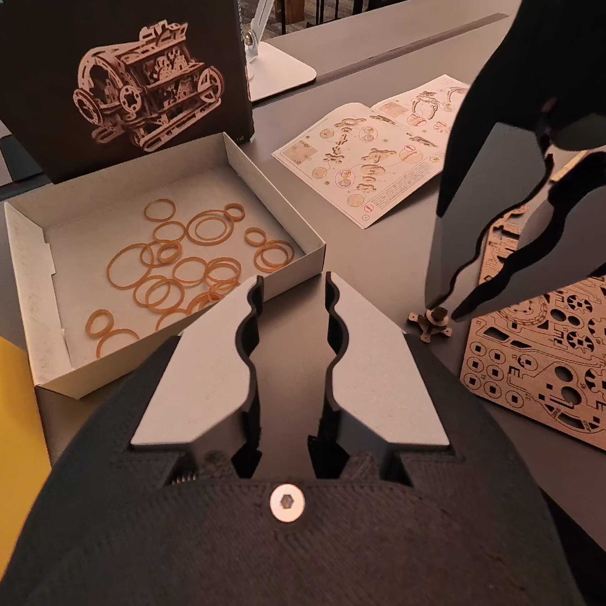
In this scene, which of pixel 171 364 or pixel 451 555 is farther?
pixel 171 364

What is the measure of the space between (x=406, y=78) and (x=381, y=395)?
0.49 metres

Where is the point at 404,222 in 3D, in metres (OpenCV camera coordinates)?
(0.090, -0.073, 0.262)

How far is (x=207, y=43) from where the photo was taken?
0.23m

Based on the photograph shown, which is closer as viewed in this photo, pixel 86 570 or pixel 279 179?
pixel 86 570

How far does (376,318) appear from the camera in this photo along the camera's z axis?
0.335 feet

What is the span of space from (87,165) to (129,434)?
0.27m

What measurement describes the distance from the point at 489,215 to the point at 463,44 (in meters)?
0.54

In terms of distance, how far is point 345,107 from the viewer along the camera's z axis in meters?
0.33

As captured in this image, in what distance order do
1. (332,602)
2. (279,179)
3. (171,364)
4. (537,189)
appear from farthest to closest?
(279,179)
(537,189)
(171,364)
(332,602)

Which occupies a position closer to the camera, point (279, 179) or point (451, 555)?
point (451, 555)

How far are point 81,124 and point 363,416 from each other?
0.29 metres

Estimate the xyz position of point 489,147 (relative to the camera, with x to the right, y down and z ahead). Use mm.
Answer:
(71, -60, 112)

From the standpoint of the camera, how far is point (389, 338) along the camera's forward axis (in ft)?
0.30

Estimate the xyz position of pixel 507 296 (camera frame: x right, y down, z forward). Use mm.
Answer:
(101, -3, 146)

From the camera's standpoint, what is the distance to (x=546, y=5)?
0.09 meters

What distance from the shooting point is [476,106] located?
10.7 centimetres

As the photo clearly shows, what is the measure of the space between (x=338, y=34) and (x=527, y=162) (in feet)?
1.83

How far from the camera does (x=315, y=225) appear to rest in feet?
0.84

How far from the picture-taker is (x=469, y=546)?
0.150ft

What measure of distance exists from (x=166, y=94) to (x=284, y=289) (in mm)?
194

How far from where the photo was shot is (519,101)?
0.331 feet

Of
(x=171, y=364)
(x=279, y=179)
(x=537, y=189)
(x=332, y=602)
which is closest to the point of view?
(x=332, y=602)
